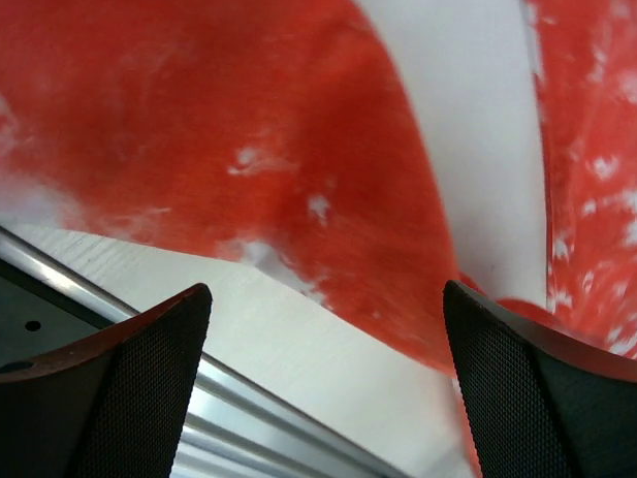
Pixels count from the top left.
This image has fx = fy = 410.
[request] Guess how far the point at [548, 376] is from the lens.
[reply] Approximately 3.0in
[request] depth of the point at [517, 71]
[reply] Approximately 9.9in
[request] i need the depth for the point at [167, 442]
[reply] Approximately 4.3in
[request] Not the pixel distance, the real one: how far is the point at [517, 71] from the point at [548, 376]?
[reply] Approximately 9.3in
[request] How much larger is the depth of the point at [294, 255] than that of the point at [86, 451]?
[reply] Approximately 5.7in
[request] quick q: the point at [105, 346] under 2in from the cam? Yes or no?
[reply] No
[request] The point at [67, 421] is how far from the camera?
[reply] Approximately 2.7in
